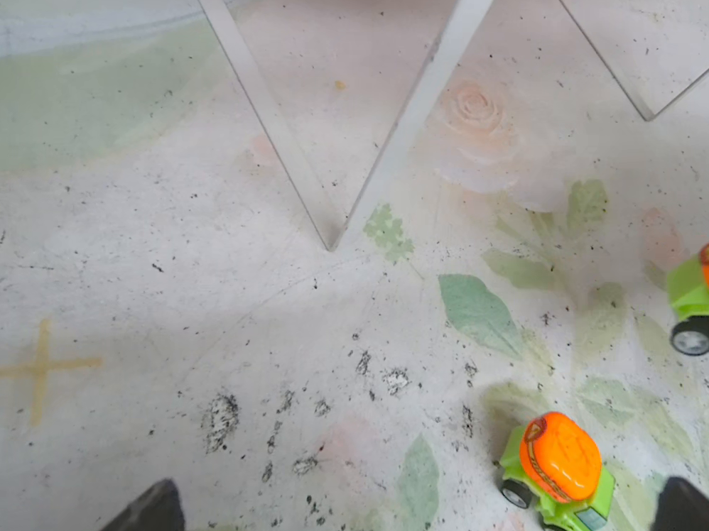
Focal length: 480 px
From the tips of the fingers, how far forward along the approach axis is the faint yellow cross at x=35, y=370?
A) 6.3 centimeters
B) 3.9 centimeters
A
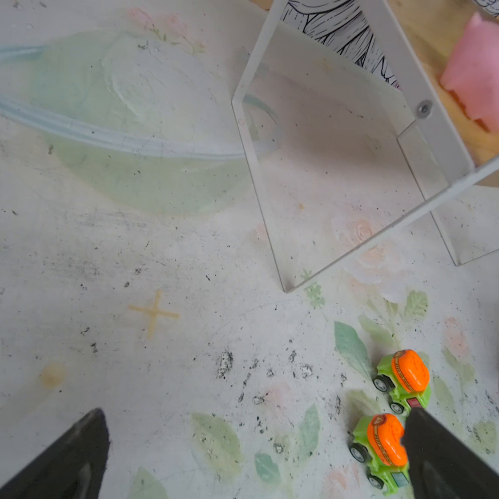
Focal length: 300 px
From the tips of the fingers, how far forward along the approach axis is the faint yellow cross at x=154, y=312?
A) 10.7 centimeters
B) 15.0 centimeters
A
